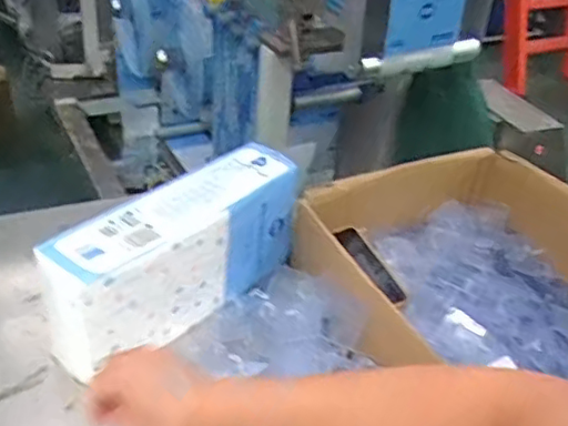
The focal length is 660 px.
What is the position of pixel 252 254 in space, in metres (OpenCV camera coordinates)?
(-0.040, 0.052, 0.827)

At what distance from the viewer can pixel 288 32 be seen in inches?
48.53

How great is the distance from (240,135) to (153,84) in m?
0.827

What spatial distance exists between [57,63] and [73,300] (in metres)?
2.252

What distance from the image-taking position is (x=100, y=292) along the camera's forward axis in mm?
641

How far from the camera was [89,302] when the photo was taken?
639mm

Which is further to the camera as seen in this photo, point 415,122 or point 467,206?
point 415,122

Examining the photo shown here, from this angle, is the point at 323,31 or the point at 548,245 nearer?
the point at 548,245

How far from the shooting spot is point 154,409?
489mm

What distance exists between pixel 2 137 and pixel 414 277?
201.2 cm

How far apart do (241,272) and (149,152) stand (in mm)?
1465

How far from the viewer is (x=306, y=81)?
1.328m

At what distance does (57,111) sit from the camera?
2.389 m

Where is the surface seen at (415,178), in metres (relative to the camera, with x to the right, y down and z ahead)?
(0.193, -0.051, 0.969)

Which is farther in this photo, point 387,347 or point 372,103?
point 372,103

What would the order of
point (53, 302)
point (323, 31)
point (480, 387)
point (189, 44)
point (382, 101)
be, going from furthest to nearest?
point (189, 44) → point (382, 101) → point (323, 31) → point (53, 302) → point (480, 387)

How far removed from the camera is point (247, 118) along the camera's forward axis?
159.1 centimetres

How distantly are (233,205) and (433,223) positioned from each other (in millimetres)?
354

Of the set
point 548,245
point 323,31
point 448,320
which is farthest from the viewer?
point 323,31

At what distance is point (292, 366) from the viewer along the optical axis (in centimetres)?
72.7

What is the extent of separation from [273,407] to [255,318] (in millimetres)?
309

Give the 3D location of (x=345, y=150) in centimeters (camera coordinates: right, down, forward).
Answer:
(15.2, -15.5, 162.6)

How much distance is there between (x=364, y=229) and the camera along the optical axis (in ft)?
3.146
